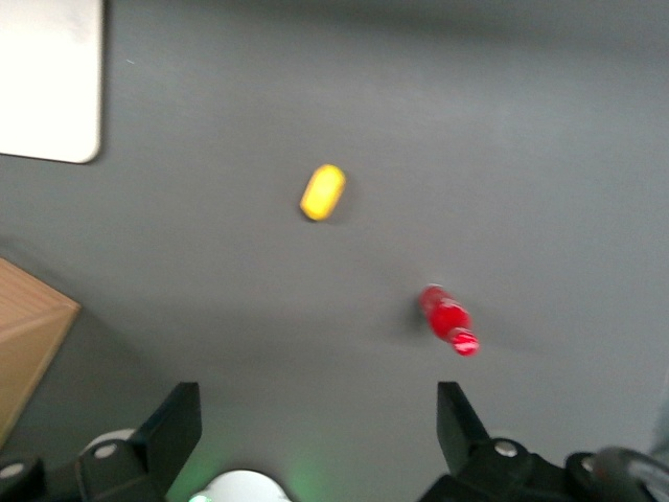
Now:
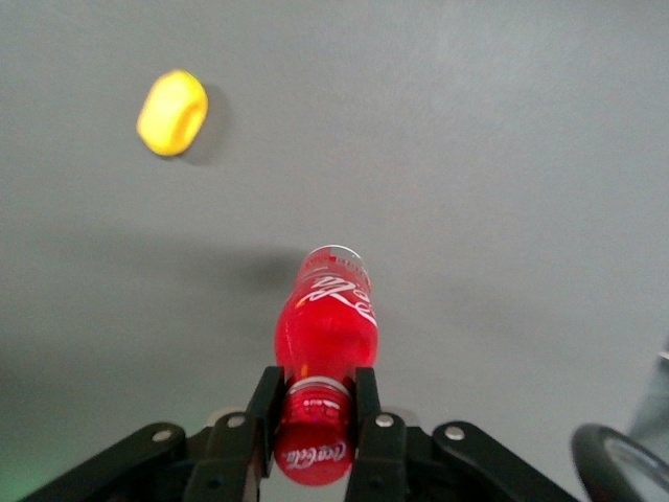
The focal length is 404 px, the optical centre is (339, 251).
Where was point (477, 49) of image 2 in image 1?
[521, 135]
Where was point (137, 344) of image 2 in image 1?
[290, 354]
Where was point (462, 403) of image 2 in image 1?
[531, 384]
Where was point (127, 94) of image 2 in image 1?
[288, 181]
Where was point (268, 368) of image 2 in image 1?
on the gripper
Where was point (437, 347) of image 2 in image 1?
[509, 342]
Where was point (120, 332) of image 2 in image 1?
[278, 346]
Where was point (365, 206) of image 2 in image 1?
[451, 244]
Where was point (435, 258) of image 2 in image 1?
[503, 277]
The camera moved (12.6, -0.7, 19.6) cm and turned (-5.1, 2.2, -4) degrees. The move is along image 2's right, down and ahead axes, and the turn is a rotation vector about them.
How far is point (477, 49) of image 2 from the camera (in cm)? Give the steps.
In image 1: (521, 135)
Lens distortion: small
With the camera's turn undone = (521, 135) rotated by (5.1, -2.2, 4) degrees = (516, 110)
Disparity in y = 110 - 49 = 61 px
Pixels from centre = 110 - 251 = -141 px
Depth = (focal length × move down - pixels from centre × move ahead) / disparity = (404 × (-0.7) - (-141) × 19.6) / 61 = (-282.8 - (-2763.6)) / 61 = 2480.8 / 61 = 40.7 cm
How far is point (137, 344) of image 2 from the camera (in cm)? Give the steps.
In image 1: (290, 354)
Lens distortion: small
With the camera's turn undone = (290, 354) rotated by (5.1, -2.2, 4) degrees = (269, 313)
Disparity in x = 269 - 137 = 132 px
Pixels from centre = 269 - 339 = -70 px
Depth = (focal length × move right - pixels from centre × move ahead) / disparity = (404 × 12.6 - (-70) × 19.6) / 132 = (5090.4 - (-1372)) / 132 = 6462.4 / 132 = 49.0 cm
